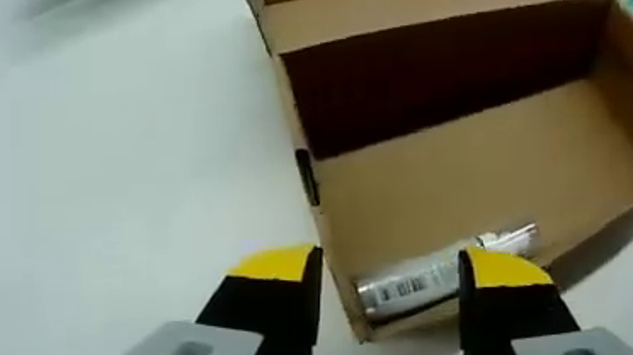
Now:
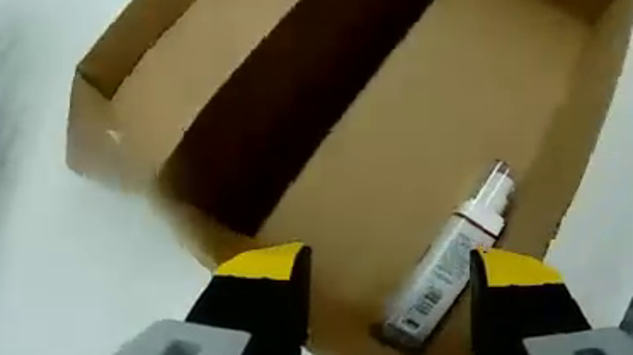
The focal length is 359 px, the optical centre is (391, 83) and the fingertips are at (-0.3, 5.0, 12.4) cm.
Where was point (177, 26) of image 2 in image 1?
out of view
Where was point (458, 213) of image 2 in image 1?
[479, 238]
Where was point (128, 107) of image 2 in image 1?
[282, 17]
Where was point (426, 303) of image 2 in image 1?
[407, 285]
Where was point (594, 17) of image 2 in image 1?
out of view
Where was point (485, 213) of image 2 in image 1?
[498, 249]
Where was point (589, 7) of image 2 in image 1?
out of view
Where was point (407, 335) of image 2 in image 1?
[376, 306]
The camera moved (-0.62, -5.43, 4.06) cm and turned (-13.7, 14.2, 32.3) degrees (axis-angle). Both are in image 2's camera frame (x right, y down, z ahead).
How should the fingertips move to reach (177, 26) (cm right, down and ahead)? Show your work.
In image 1: out of view, so can't triangulate
Estimated depth ≈ 24.0 cm
Right of the camera ≈ -16.6 cm
Down from the camera ≈ -4.4 cm
From the fingertips = (right, down, depth) - fingertips = (-16.6, -4.4, 24.0) - (-0.3, 5.0, 12.4) = (-16.3, -9.4, 11.6) cm
Between the fingers? no
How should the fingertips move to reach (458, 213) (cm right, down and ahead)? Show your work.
In image 1: (479, 238)
Lens distortion: large, but it mostly cancels out here
Without the rotation = (479, 238) rotated by (13.7, -14.2, -32.3) degrees = (430, 104)
Parallax in y = 104 - 213 = -109 px
Pixels from centre = 104 - 83 = 21 px
Depth = (focal length * move down - pixels from centre * move ahead) / parallax = (359 * (-5.43) - 21 * 4.06) / (-109) = (-1949.37 - 85.26) / (-109) = -2034.63 / (-109) = 18.7 cm
Right of the camera ≈ 3.7 cm
Down from the camera ≈ 7.2 cm
From the fingertips = (right, down, depth) - fingertips = (3.7, 7.2, 18.7) - (-0.3, 5.0, 12.4) = (4.0, 2.2, 6.3) cm
Between the fingers? no
